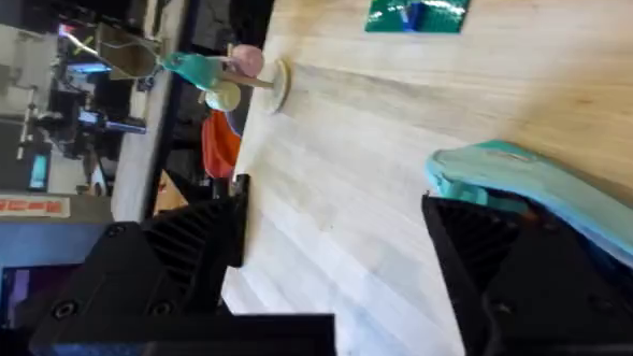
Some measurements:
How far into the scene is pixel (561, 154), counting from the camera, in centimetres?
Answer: About 31 cm from the camera.
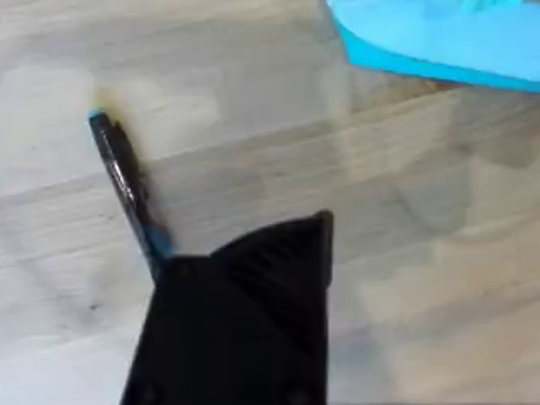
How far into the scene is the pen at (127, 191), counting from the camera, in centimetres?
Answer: About 35 cm from the camera.
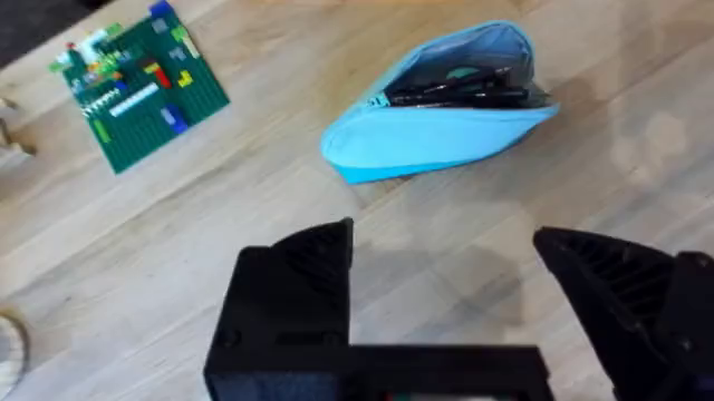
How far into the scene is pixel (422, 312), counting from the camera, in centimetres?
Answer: About 43 cm from the camera.
